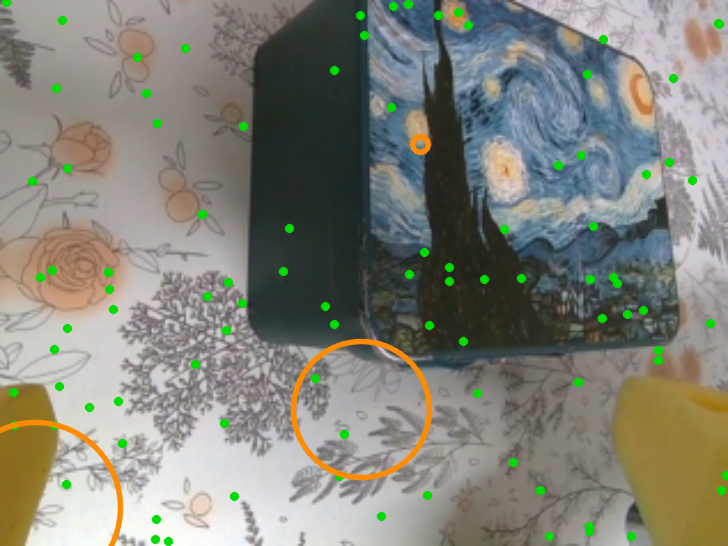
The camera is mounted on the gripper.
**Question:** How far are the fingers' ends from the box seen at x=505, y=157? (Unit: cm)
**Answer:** around 12.4 cm

